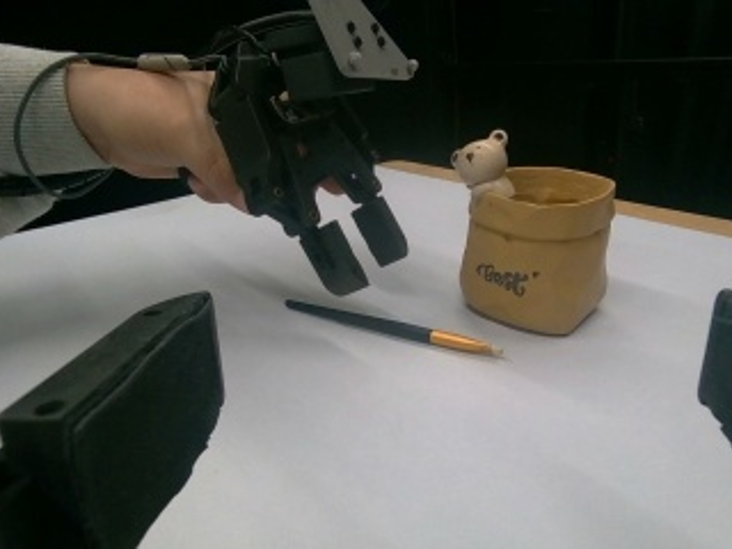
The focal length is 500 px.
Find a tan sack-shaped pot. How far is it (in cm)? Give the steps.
Location: (534, 261)
Edge pixels: (467, 238), (605, 258)
Span in pixels = sqrt((605 - 467)**2 + (258 - 238)**2) = 139 px
Physical span ~ 7.5 cm
Depth = focal length * physical span / span in pixels = 500 * 7.5 / 139 = 27.0 cm
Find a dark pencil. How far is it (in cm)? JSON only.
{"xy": [449, 339], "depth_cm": 26.9}
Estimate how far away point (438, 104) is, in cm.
160.1
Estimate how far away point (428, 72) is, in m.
1.53
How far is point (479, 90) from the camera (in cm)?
160.5
